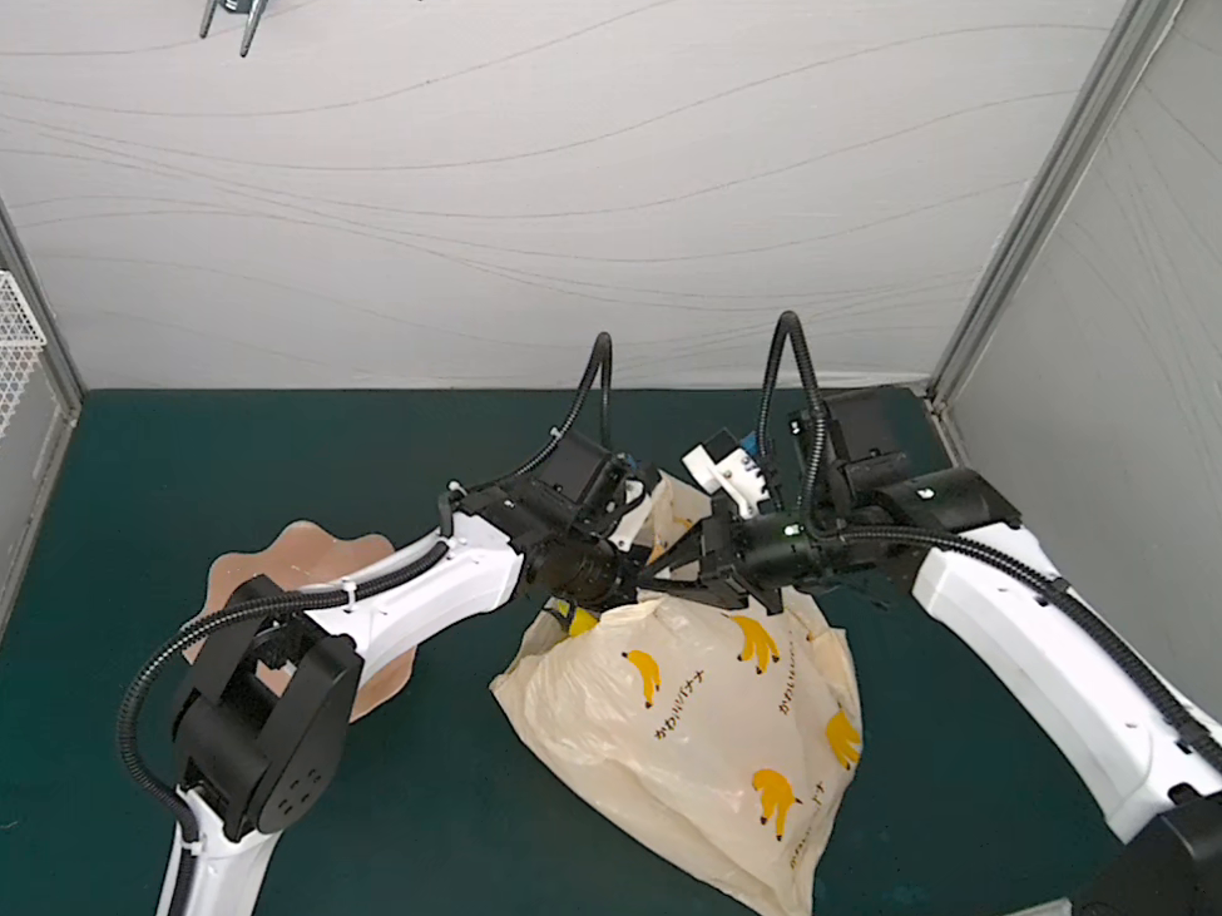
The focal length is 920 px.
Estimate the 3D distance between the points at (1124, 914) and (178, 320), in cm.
110.2
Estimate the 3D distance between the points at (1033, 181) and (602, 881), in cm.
90.3
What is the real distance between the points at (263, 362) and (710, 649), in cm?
73.9
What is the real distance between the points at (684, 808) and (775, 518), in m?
0.250
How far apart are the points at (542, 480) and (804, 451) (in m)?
0.204
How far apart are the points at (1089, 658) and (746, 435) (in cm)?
31.8
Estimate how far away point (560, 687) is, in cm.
75.5
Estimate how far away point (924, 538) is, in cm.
55.6
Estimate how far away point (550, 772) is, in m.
0.812
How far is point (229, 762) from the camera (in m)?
0.529
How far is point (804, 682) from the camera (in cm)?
84.6
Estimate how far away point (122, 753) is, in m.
0.500
